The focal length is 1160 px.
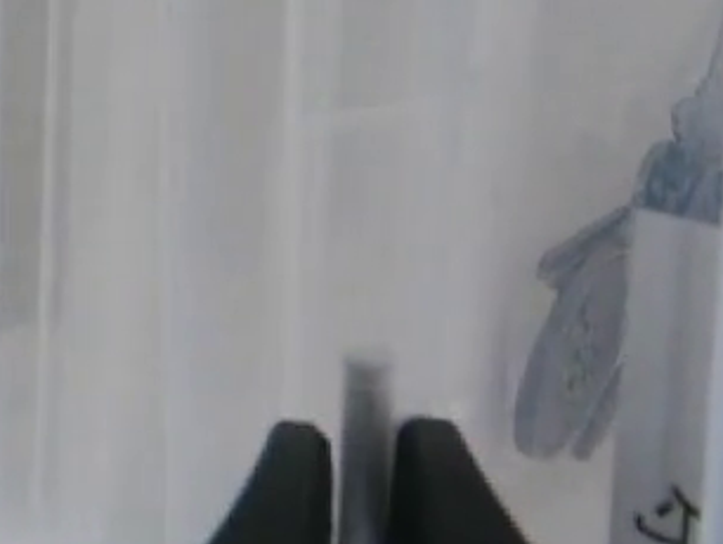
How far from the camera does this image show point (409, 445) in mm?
111

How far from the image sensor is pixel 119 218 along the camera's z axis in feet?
1.008

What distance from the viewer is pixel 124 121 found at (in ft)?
0.989

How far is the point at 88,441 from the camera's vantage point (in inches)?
12.60

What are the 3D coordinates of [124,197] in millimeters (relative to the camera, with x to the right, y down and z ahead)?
(-62, -20, 306)

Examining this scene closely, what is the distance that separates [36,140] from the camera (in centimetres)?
28.7

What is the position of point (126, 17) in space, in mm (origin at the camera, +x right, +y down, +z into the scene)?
(-60, -65, 295)

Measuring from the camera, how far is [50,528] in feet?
1.048

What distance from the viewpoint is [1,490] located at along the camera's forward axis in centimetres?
30.2

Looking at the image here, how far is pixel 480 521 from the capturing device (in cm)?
9.7

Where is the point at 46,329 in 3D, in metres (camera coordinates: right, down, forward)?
(-0.081, 0.015, 0.303)

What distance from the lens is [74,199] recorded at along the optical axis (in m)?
0.300
